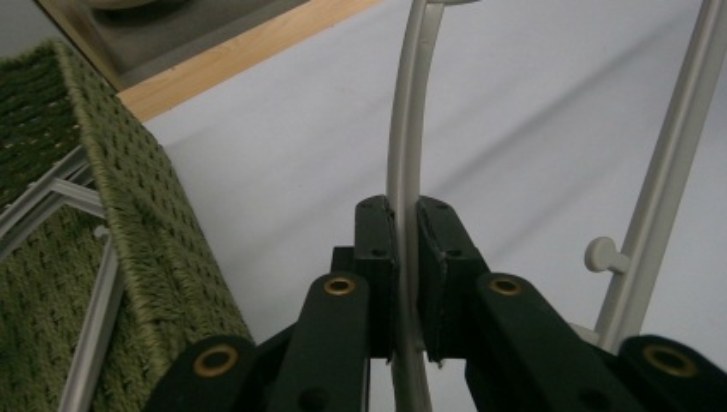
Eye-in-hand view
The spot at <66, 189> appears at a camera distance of 27.7 cm.
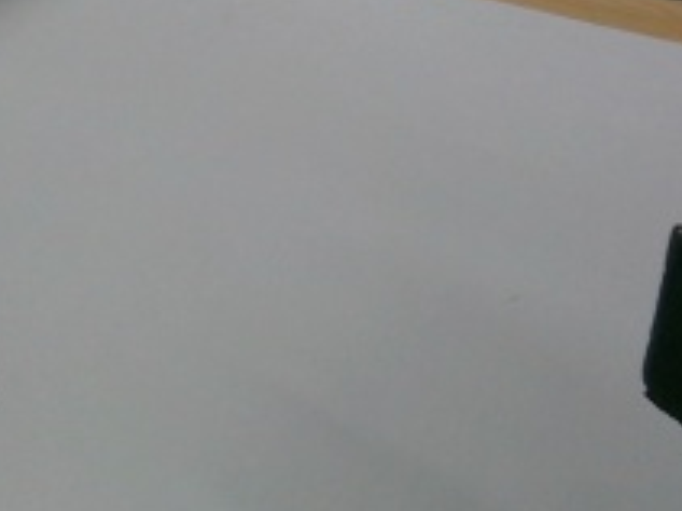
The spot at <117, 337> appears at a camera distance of 26.1 cm.
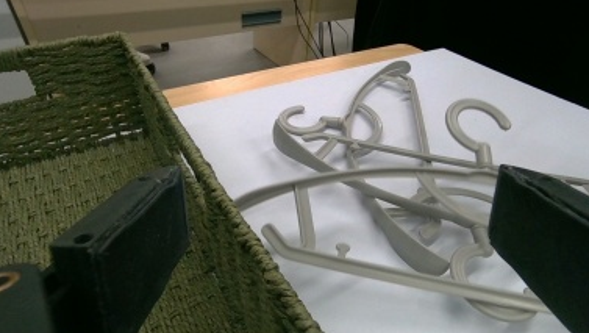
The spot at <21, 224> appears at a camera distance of 28.2 cm.
